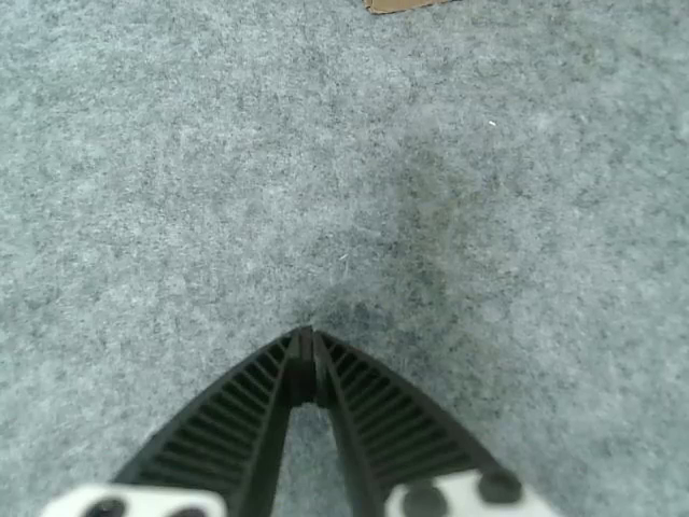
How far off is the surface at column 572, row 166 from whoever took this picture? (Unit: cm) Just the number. 19
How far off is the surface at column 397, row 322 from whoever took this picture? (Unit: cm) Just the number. 16
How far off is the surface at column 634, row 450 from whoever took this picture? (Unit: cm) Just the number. 16
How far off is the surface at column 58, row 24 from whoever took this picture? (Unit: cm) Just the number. 19
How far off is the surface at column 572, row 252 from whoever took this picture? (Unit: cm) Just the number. 18
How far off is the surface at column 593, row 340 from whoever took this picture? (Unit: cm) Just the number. 17
